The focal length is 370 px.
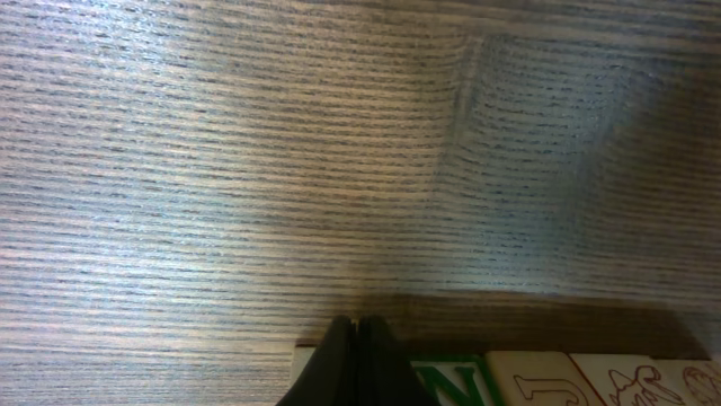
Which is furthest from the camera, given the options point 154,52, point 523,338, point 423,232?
point 523,338

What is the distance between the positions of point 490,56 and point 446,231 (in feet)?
0.143

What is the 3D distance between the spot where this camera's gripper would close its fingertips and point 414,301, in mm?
21

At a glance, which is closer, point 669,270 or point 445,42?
point 445,42

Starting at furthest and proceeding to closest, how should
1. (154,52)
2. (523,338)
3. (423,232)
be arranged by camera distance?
1. (523,338)
2. (423,232)
3. (154,52)

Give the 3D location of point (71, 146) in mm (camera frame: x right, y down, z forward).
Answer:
(-65, -13, 81)

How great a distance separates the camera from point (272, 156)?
8.5cm

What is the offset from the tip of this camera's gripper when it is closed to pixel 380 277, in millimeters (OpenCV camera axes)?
(6, -13, 7)

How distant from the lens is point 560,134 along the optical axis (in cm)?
8.8

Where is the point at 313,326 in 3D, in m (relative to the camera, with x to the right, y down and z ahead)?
(-0.014, 0.036, 0.109)

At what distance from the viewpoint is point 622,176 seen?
94 mm

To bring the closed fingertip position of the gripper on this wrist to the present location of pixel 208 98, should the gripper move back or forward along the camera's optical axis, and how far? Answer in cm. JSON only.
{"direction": "back", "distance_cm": 1.7}

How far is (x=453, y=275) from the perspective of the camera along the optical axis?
0.104m

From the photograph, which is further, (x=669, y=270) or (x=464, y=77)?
(x=669, y=270)

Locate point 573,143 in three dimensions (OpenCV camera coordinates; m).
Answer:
(0.052, -0.015, 0.089)

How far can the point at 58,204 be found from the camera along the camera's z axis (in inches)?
3.40

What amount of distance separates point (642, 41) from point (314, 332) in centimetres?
11.0

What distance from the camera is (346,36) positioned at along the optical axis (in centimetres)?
7.5

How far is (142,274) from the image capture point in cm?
9.7

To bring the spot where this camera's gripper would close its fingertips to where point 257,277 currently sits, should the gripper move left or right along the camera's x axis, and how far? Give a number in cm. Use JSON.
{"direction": "left", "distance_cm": 2.8}

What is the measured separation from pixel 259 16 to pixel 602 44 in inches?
2.89

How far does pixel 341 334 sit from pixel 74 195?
0.232 ft

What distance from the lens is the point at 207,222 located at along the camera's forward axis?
0.091m

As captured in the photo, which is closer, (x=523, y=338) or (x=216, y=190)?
(x=216, y=190)

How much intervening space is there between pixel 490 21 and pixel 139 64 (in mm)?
73

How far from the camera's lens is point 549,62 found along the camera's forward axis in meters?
0.080

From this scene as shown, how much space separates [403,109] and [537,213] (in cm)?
4.6
